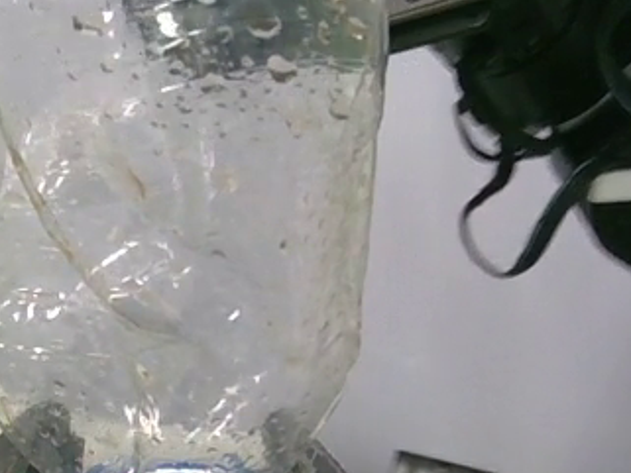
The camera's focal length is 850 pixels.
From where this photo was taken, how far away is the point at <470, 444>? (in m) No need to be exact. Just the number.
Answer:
0.79
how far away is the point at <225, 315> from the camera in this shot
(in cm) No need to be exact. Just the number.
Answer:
8
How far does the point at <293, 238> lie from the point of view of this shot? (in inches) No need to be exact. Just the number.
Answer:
3
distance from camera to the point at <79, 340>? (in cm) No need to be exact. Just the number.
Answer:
8
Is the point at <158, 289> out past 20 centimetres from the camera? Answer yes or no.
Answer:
No.
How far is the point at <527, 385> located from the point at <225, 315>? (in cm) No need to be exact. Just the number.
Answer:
71
